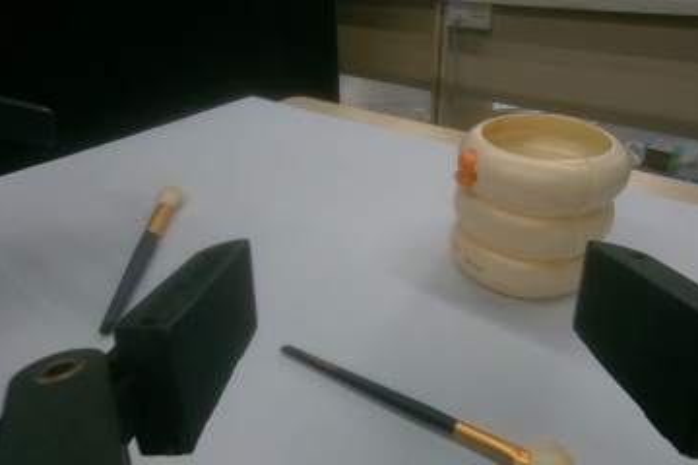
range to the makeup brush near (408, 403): 214 mm.
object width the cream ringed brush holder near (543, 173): 95 mm.
